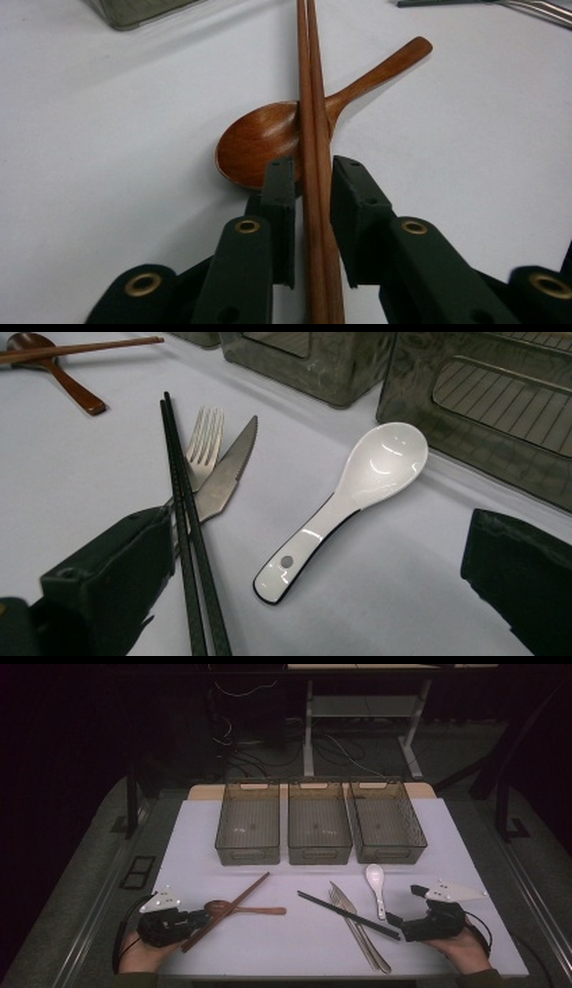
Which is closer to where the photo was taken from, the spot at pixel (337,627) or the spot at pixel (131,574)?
spot at pixel (131,574)
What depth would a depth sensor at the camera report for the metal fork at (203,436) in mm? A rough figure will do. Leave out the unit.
205
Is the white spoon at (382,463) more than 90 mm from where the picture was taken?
yes
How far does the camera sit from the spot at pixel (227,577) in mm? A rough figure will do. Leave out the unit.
153
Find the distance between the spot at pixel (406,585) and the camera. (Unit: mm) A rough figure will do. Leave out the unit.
145
